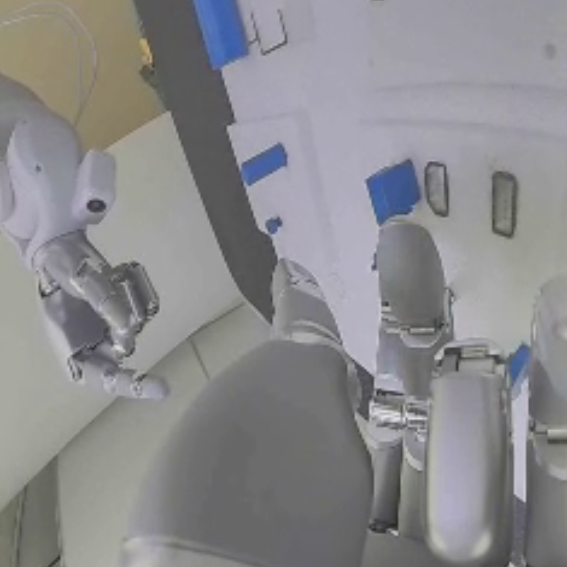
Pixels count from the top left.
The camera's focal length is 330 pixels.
<question>Which has the larger depth value, pixel (145, 220) or pixel (380, 124)?</question>
<answer>Pixel (145, 220) is the farther one.</answer>
<question>Which has the larger depth value, pixel (488, 37) or pixel (437, 215)?</question>
<answer>Pixel (437, 215) is the farther one.</answer>
<question>Which has the larger depth value, pixel (155, 51) or pixel (201, 90)?</question>
<answer>Pixel (155, 51) is the farther one.</answer>
<question>Along the viewing direction, how far away is pixel (95, 515)? No need to be exact.</question>
<answer>That's 128 cm.</answer>
<question>Say how far pixel (95, 515) is from pixel (201, 90). No need to be exact.</question>
<answer>~157 cm</answer>
<question>What's the length of the vector from pixel (488, 37) to pixel (437, 215)? No need to be exact.</question>
<answer>Best guess: 8 cm.</answer>
